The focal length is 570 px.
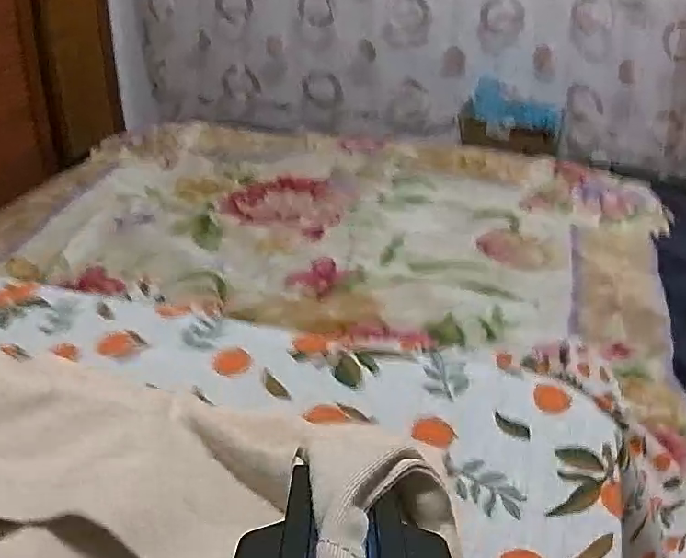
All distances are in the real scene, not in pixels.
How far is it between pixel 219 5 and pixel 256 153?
985 mm

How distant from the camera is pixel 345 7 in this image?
182.2 centimetres

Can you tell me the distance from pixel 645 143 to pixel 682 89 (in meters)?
0.240

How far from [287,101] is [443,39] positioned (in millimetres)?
622

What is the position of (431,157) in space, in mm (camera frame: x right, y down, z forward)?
(197, -273, 1253)

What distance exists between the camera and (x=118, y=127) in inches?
83.03

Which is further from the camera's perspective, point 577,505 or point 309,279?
point 309,279

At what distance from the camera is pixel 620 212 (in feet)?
3.463

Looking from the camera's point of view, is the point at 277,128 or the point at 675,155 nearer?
the point at 675,155

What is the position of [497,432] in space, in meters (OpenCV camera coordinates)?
(0.072, 0.070, 0.253)

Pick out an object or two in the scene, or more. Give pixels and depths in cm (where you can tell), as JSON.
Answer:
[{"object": "floral blanket", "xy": [364, 238], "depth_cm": 94.3}, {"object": "cloth", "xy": [51, 450]}]

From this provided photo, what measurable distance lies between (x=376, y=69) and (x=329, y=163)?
0.840 metres

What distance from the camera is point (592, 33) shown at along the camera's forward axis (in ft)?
5.331

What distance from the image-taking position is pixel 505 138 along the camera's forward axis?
166.0 centimetres

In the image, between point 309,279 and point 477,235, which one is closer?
point 309,279

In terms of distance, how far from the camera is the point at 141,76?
215.5 centimetres

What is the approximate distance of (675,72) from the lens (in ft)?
5.170

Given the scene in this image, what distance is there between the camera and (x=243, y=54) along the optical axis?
6.580 feet
